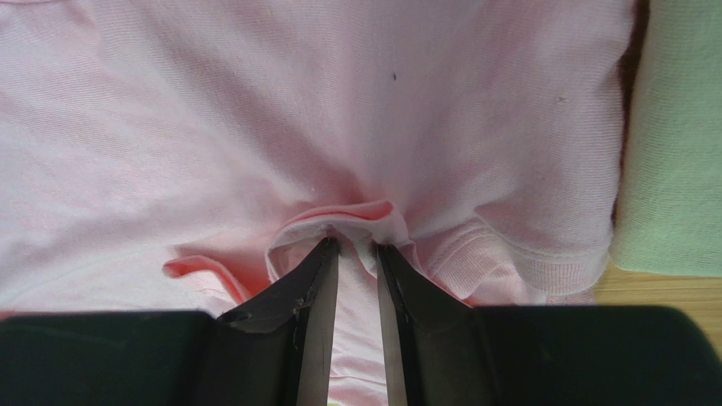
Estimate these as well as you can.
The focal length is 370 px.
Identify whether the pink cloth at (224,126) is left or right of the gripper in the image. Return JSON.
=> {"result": "left"}
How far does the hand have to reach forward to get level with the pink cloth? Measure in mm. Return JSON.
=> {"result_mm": 12}
